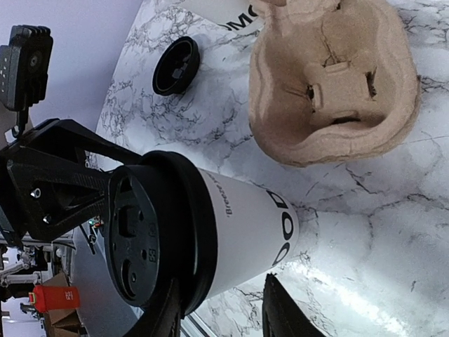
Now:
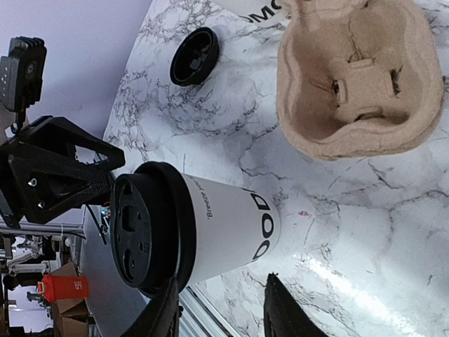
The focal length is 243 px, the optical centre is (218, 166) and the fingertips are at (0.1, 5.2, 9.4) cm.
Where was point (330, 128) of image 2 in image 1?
[304, 135]
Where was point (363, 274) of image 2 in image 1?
[344, 282]
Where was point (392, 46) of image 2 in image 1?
[368, 48]
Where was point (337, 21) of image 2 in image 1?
[309, 25]
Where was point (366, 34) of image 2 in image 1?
[340, 37]
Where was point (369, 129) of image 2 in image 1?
[340, 133]
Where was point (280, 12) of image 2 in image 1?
[258, 20]
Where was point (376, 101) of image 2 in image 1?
[352, 105]
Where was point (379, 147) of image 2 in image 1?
[349, 152]
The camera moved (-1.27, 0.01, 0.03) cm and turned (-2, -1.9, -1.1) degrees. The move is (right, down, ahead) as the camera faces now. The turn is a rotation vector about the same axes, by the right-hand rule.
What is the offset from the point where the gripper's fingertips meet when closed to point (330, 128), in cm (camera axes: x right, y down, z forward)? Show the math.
In image 1: (304, 135)
Lens distortion: too large to triangulate
Depth ≈ 15.5 cm
Right of the camera ≈ 7.8 cm
Down from the camera ≈ -2.6 cm
Offset = (right, down, depth) - fingertips = (7.8, -2.6, 15.5) - (0.1, 5.2, 9.4) = (7.7, -7.8, 6.1) cm
Between the fingers? no
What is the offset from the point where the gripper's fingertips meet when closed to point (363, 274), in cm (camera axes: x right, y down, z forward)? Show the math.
In image 1: (344, 282)
Lens distortion: too large to triangulate
Depth ≈ 14.0 cm
Right of the camera ≈ 10.4 cm
Down from the camera ≈ 7.7 cm
Offset = (right, down, depth) - fingertips = (10.4, 7.7, 14.0) - (0.1, 5.2, 9.4) = (10.3, 2.5, 4.6) cm
Between the fingers? no
